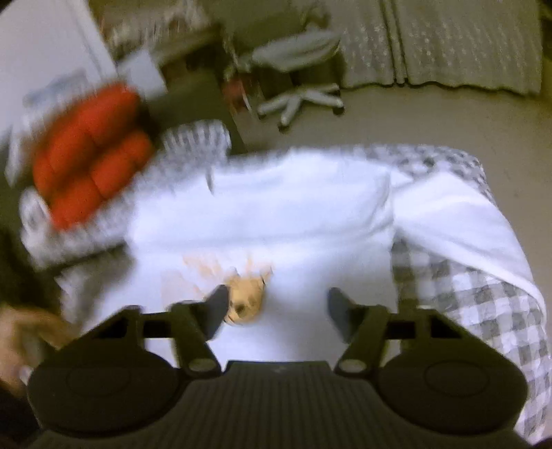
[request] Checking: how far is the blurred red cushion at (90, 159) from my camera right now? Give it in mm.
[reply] Roughly 460 millimetres.
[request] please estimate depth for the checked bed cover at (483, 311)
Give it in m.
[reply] 0.147 metres, roughly.
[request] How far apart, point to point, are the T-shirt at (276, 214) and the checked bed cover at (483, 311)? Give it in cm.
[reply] Around 23.1 centimetres, point to point.
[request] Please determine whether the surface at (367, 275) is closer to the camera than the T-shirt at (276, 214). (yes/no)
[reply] Yes.
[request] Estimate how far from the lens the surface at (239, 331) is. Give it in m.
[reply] About 0.210 metres.
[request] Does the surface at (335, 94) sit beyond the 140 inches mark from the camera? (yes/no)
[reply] No.
